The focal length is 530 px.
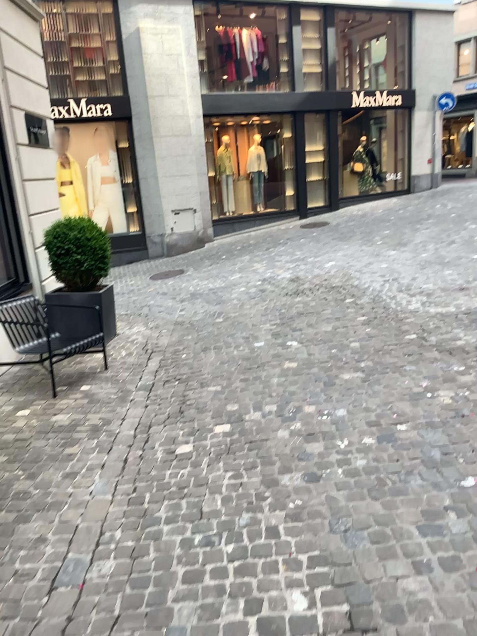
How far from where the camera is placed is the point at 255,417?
356cm

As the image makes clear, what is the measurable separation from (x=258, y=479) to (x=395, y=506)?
72 centimetres

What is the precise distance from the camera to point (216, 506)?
261 cm

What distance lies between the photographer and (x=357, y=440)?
307cm

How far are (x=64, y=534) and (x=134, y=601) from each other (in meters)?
0.65

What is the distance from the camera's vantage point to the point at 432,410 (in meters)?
3.31

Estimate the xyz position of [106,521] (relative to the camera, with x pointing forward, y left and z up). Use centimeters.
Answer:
(262, 65, -104)

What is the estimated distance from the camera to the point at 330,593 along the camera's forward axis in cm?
196

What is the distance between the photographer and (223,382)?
14.1ft

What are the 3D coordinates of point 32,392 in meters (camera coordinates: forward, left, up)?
(4.47, 1.73, -0.69)

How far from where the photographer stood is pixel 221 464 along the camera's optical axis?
3.01 m

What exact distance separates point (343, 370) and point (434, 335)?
1055mm

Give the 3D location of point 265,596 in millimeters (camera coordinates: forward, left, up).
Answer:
(1989, -107, -1072)

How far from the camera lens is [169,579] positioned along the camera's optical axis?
7.06ft

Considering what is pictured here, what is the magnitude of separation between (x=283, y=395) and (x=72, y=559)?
192 cm

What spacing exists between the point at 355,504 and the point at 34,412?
2.62 m

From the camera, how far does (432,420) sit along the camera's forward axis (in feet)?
10.4

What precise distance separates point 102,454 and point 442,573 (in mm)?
2101
